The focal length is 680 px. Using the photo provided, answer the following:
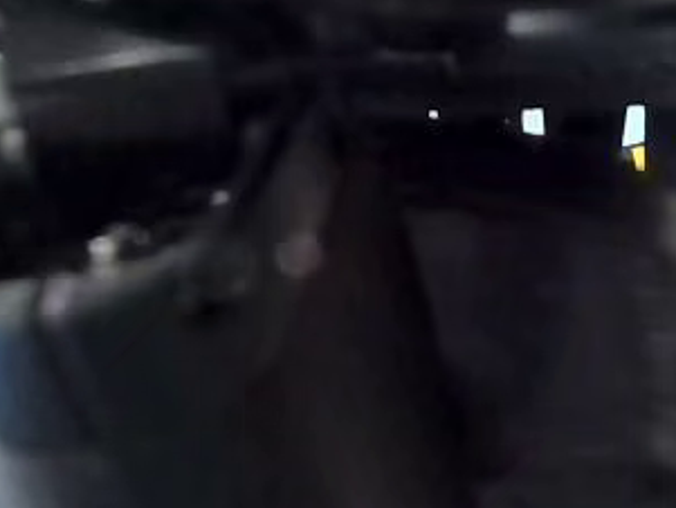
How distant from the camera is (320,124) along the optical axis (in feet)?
0.210

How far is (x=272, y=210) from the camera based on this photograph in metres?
0.059

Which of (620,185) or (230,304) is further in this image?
(620,185)

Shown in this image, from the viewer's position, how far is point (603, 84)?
6.6 cm

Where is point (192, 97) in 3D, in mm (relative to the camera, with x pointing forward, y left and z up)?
(64, 13, 14)

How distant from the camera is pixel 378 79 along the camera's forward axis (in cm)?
6.7

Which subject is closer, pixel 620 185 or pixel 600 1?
pixel 600 1

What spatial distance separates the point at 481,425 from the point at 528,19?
0.158 ft

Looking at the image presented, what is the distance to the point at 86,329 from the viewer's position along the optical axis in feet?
0.173

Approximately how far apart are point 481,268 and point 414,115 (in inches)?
0.84

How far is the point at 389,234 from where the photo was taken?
0.073m

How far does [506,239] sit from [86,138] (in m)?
0.047

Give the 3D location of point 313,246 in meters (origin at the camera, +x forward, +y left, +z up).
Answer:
(0.062, 0.002, 0.001)

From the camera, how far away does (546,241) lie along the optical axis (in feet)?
0.269

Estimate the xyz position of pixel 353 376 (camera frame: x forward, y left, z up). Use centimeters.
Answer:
(6.6, -0.2, -1.2)

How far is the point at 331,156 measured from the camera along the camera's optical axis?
0.065 metres

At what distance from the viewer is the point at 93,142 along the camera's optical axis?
6.7cm

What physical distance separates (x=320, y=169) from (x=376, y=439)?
0.027m

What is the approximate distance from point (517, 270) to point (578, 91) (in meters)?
0.024

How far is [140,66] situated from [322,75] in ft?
0.052
